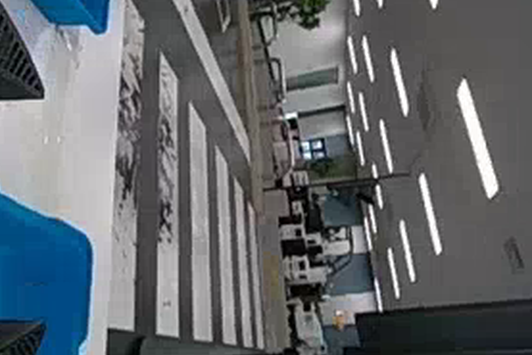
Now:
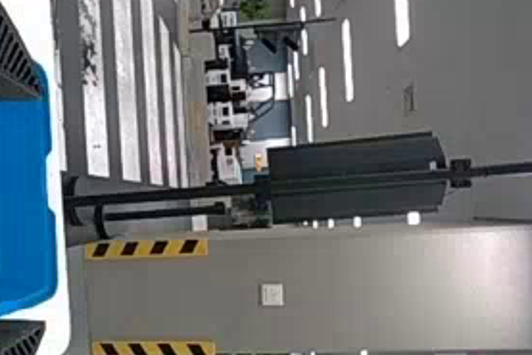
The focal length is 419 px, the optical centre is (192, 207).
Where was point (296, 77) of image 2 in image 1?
[374, 230]
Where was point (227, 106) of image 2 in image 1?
[303, 260]
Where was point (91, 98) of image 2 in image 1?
[164, 255]
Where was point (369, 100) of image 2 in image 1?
[463, 254]
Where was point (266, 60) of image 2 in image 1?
[340, 214]
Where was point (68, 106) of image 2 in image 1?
[141, 264]
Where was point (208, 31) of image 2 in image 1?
[281, 189]
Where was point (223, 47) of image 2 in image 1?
[297, 203]
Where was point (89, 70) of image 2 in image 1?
[164, 227]
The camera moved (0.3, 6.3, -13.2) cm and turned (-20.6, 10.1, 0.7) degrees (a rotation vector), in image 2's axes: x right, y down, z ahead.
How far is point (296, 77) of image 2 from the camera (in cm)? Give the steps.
In image 1: (374, 230)
Lens distortion: small
Without the rotation = (374, 230) rotated by (20.6, -10.1, -0.7) degrees = (297, 76)
Shift in x = 297 − 296 = 1 px, too small to triangulate
Depth by eye ≈ 960.4 cm
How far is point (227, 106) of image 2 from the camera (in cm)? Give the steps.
In image 1: (303, 260)
Lens distortion: small
Without the rotation = (303, 260) rotated by (20.6, -10.1, -0.7) degrees = (227, 107)
Shift in y = 107 − 106 = 1 px, too small to triangulate
Depth by eye ≈ 979.0 cm
